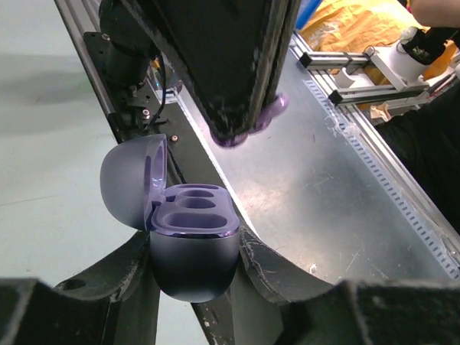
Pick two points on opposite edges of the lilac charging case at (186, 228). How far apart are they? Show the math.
True size ≈ 5.4 cm
Edges: (128, 140), (227, 289)
Size in the image = √((227 − 128)² + (289 − 140)²) = 179 px
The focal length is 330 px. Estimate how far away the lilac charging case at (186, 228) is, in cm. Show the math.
Depth = focal length × true size ÷ size in the image = 330 × 5.4 ÷ 179 = 10.0 cm
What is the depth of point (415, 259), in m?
0.561
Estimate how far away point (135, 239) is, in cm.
11.6
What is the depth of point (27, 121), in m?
0.417
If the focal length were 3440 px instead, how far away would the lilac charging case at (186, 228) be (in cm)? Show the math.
Depth = focal length × true size ÷ size in the image = 3440 × 5.4 ÷ 179 = 103.8 cm
